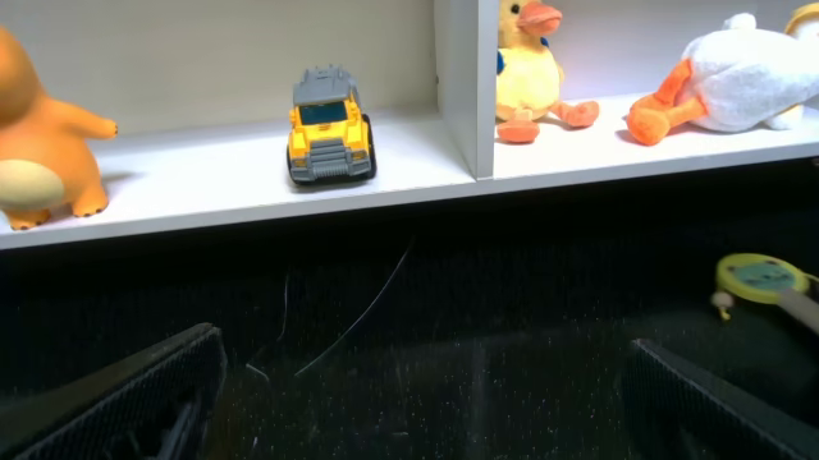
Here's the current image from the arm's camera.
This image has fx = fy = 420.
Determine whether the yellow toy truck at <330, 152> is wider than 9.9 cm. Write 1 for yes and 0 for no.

0

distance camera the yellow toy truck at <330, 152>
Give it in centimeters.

28.2 cm

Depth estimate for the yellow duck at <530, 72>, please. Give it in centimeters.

34.1 cm

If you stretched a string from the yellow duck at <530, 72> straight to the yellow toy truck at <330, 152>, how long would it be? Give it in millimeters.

183 mm

